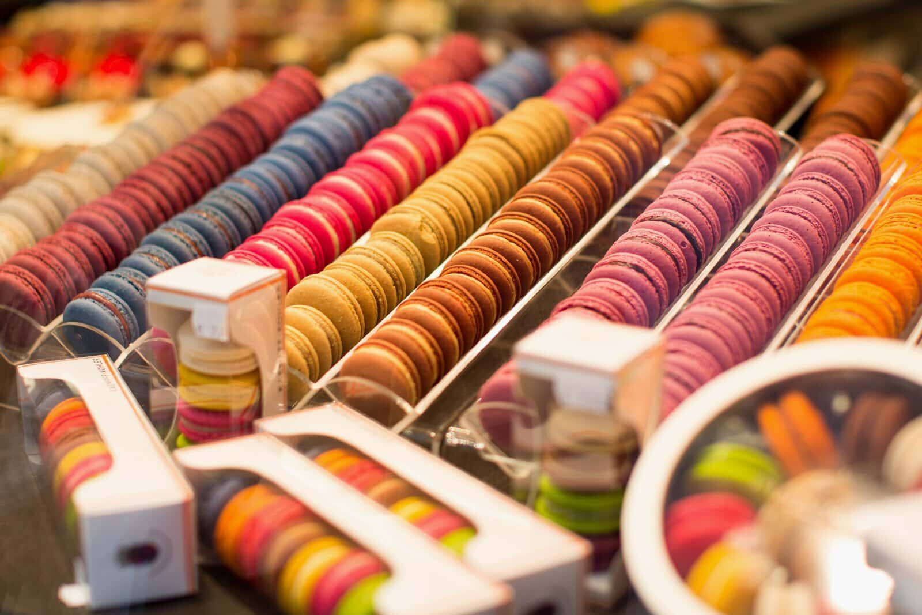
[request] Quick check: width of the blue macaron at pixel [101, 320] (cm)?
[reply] That'd be about 4.4 cm.
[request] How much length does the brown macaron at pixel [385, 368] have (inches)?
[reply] Approximately 1.6 in.
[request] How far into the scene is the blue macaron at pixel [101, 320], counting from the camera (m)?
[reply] Its depth is about 0.919 m.
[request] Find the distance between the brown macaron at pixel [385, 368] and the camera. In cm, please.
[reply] 84.2 cm or so.
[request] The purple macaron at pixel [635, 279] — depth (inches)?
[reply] 34.3 in from the camera.
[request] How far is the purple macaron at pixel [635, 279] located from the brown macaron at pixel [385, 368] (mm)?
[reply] Roughly 144 mm.
